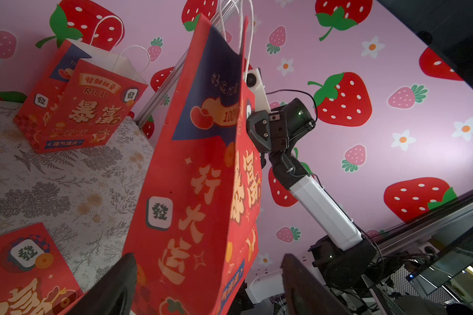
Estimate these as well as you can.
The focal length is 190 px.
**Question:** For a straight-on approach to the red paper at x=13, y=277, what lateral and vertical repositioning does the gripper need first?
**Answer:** 13.3 inches to the left and 8.9 inches down

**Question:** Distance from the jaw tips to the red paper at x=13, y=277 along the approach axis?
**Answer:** 5.1 inches

